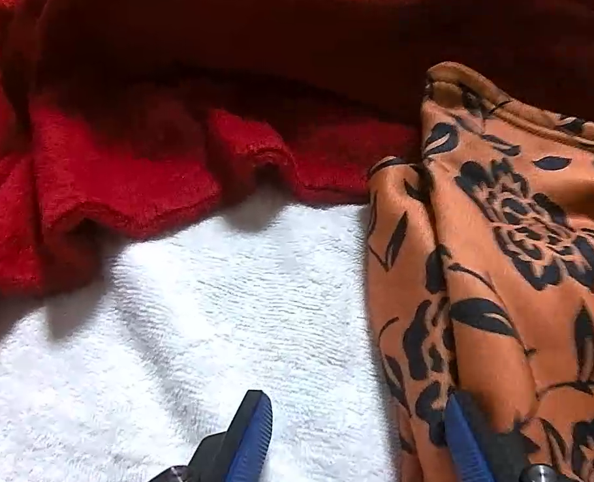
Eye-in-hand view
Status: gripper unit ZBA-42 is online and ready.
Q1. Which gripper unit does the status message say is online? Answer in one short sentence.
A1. The gripper unit online is ZBA-42.

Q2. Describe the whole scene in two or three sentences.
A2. A red fuzzy cloth lies across the top of the view, above a white textured cloth. On the right is an orange fabric item with a black floral print. Two dark gripper fingers with blue inner surfaces reach in from the bottom edge.

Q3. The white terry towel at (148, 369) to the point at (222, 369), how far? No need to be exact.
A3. 3 cm.

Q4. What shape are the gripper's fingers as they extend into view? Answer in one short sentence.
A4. They are long and narrow, tapering towards their tips.

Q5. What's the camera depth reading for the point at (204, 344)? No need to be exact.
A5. 15 cm.

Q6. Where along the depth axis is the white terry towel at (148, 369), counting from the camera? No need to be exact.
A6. 15 cm.

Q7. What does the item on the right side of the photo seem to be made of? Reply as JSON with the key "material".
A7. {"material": "fabric"}

